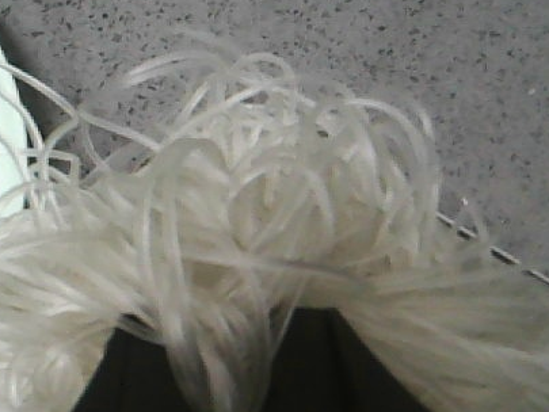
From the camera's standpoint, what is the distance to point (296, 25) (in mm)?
245

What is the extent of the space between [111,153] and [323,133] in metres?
0.087

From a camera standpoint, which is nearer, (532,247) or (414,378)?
(414,378)

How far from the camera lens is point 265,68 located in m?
0.238

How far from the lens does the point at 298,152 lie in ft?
0.442

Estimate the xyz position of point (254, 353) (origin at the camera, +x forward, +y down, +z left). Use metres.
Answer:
(0.103, 0.022, 0.003)

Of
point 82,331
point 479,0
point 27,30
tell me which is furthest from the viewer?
point 479,0

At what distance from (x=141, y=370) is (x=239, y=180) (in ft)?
0.152

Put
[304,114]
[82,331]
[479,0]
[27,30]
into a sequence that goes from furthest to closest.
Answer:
[479,0] > [27,30] > [304,114] > [82,331]

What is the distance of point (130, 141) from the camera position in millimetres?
219

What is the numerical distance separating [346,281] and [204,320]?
0.031 m

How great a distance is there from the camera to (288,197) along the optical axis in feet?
0.425

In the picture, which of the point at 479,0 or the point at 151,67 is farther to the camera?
the point at 479,0

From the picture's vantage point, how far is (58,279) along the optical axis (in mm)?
122

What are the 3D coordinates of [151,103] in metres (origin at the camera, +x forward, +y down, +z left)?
(0.226, -0.035, 0.042)

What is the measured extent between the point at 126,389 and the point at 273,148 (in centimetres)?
6.2

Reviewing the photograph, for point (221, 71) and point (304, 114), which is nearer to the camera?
point (304, 114)

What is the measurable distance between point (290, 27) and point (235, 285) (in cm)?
15.3

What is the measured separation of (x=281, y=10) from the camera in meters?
0.245

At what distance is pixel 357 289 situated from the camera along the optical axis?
0.126 m

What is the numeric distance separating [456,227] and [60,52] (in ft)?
0.475

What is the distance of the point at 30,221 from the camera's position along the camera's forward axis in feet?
0.459

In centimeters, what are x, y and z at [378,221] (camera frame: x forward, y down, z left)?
(13.8, 0.3, -2.1)
